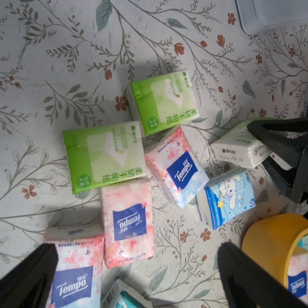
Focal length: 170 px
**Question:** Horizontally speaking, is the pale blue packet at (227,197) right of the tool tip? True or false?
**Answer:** true

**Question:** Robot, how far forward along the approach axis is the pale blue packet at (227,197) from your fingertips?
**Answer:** Still 10.5 cm.

